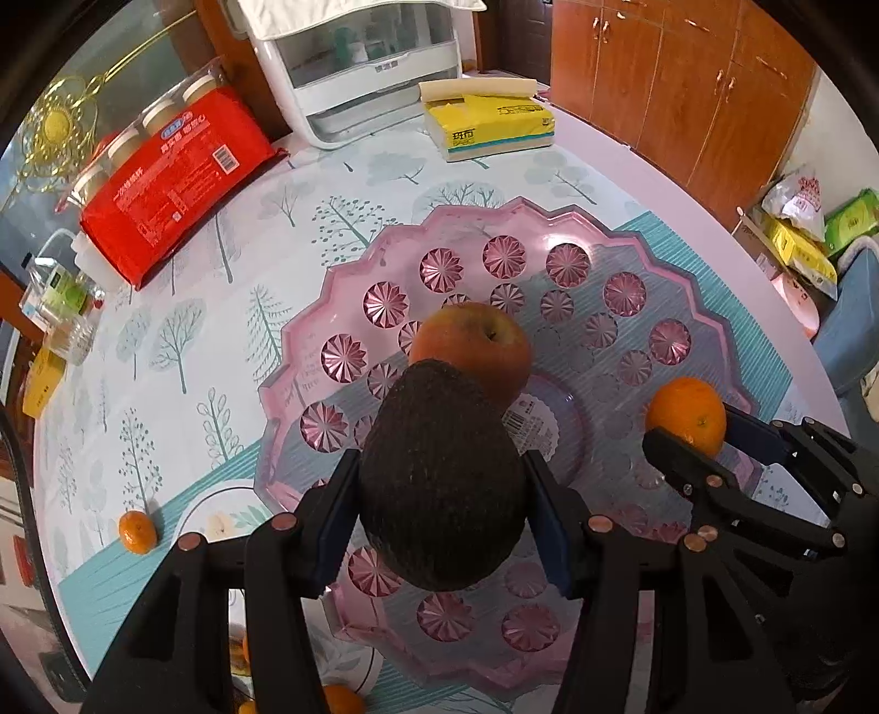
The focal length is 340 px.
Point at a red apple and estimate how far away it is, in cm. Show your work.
Pixel: (477, 338)
Endpoints: (425, 321), (529, 374)
Span in the image = √((529 - 425)² + (374 - 321)²) = 117 px
Physical span ≈ 6.4 cm
Distance from the camera = focal length · physical span / span in the image = 340 · 6.4 / 117 = 18.6 cm
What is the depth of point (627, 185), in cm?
29.5
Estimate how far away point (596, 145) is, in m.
0.33
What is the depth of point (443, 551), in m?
0.08
